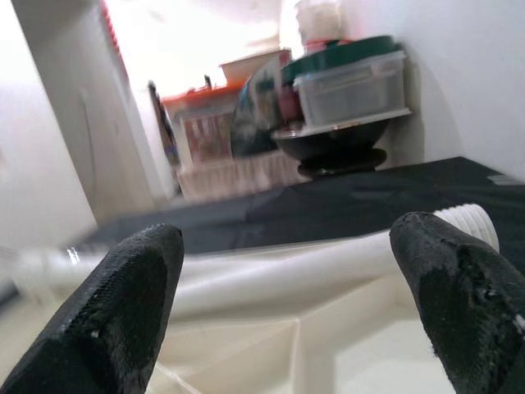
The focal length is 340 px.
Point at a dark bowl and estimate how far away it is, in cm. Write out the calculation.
Pixel: (358, 139)
Edge pixels: (280, 147), (382, 136)
Span in pixels = sqrt((382 - 280)**2 + (147 - 136)**2) = 103 px
True span ~ 29.0 cm
Depth = focal length * true span / span in pixels = 340 * 29.0 / 103 = 95.7 cm
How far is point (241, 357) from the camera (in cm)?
24.6
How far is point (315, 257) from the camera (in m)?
0.281
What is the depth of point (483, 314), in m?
0.063
